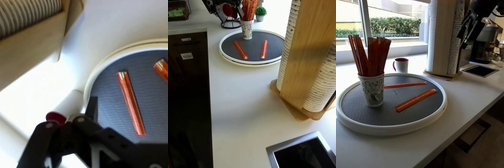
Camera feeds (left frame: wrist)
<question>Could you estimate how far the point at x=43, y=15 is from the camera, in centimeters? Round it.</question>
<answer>The point at x=43, y=15 sits about 31 centimeters away.</answer>
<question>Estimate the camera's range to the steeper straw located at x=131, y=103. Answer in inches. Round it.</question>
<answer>Maybe 18 inches.</answer>
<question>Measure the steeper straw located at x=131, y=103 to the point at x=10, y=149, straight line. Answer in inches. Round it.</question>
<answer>About 28 inches, straight-line.</answer>
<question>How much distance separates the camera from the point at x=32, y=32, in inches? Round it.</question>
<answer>The camera is 12 inches from the point at x=32, y=32.</answer>
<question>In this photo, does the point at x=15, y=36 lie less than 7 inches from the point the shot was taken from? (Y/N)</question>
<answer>N</answer>
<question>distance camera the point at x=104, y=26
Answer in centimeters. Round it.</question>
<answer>The point at x=104, y=26 sits about 38 centimeters away.</answer>
